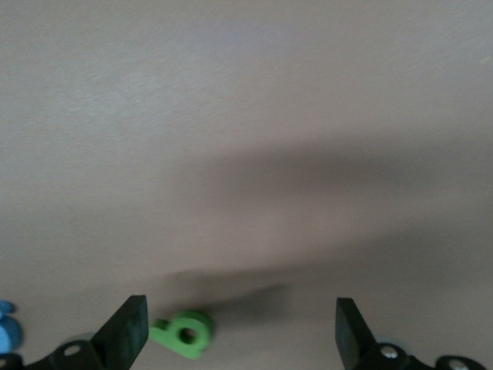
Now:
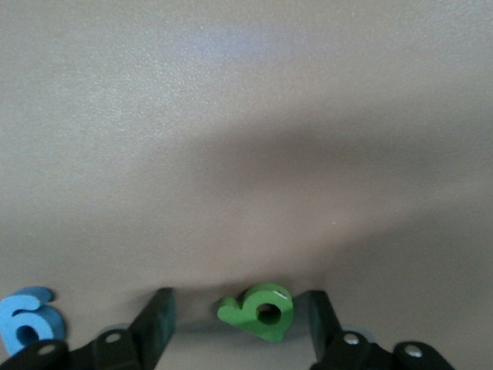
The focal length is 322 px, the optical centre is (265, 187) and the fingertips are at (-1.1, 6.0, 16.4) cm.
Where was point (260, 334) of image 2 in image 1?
[181, 352]
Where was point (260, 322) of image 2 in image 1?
[181, 341]
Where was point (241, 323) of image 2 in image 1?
[165, 341]
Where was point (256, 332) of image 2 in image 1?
[178, 349]
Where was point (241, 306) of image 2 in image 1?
[166, 329]
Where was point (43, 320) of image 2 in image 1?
[4, 331]
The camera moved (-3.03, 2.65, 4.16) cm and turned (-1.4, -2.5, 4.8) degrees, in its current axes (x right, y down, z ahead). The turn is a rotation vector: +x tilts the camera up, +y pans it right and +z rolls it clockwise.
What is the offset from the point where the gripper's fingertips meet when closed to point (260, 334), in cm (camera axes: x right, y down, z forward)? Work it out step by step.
Same point in image 1: (181, 352)
Lens distortion: small
Without the rotation = (181, 352) rotated by (1.4, 2.5, -4.8) degrees = (210, 346)
Disparity in x = 210 - 260 = -50 px
Pixels from centre = 210 - 265 = -55 px
Depth = (focal length × move right - pixels from centre × move ahead) / disparity = (322 × (-3.03) - (-55) × 4.16) / (-50) = (-975.66 - (-228.8)) / (-50) = -746.86 / (-50) = 14.9 cm
Right of the camera = (x - centre x) × depth / focal length = (260 - 265) × 14.9 / 322 = -0.2 cm
Down from the camera = (y - centre y) × depth / focal length = (334 - 187) × 14.9 / 322 = 6.8 cm
From the fingertips = (right, down, depth) - fingertips = (-0.2, 6.8, 14.9) - (-1.1, 6.0, 16.4) = (0.9, 0.8, -1.5) cm
Would the fingertips close on that exact spot? yes
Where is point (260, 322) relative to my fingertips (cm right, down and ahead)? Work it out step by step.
Same point in image 1: (181, 341)
Lens distortion: small
Without the rotation = (181, 341) rotated by (1.4, 2.5, -4.8) degrees = (209, 336)
Disparity in x = 209 - 260 = -51 px
Pixels from centre = 209 - 265 = -56 px
Depth = (focal length × move right - pixels from centre × move ahead) / disparity = (322 × (-3.03) - (-56) × 4.16) / (-51) = (-975.66 - (-232.96)) / (-51) = -742.7 / (-51) = 14.6 cm
Right of the camera = (x - centre x) × depth / focal length = (260 - 265) × 14.6 / 322 = -0.2 cm
Down from the camera = (y - centre y) × depth / focal length = (322 - 187) × 14.6 / 322 = 6.1 cm
From the fingertips = (right, down, depth) - fingertips = (-0.2, 6.1, 14.6) - (-1.1, 6.0, 16.4) = (0.9, 0.1, -1.8) cm
Would the fingertips close on that exact spot? yes
